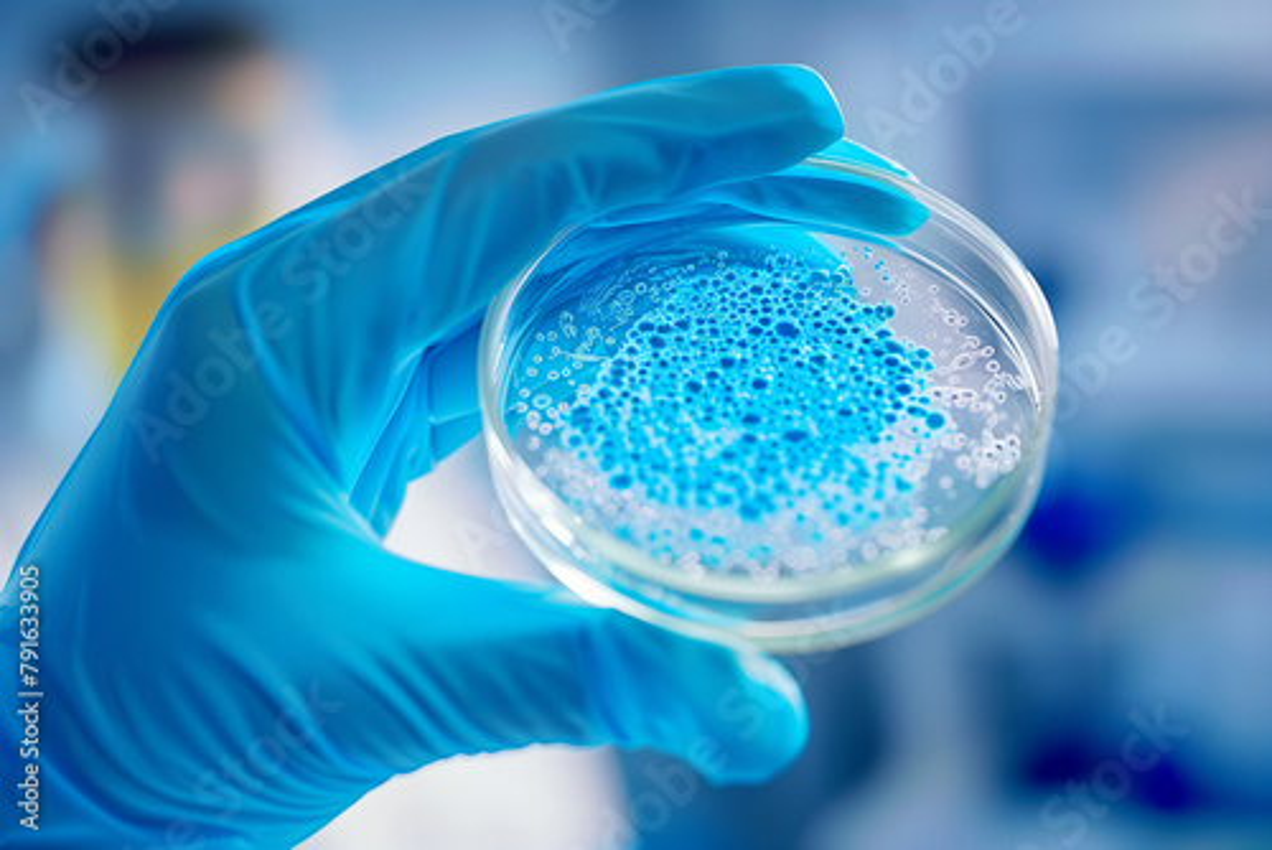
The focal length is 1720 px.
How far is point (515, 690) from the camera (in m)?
0.260
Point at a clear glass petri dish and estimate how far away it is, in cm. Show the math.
Pixel: (772, 405)
Endpoints: (487, 436), (1051, 380)
Size in the image = sqrt((1051 - 487)**2 + (436 - 380)**2) = 567 px
Real size ~ 8.9 cm
Depth = focal length * real size / size in the image = 1720 * 8.9 / 567 = 27.0 cm
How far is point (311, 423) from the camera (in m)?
0.281
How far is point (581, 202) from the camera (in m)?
0.281
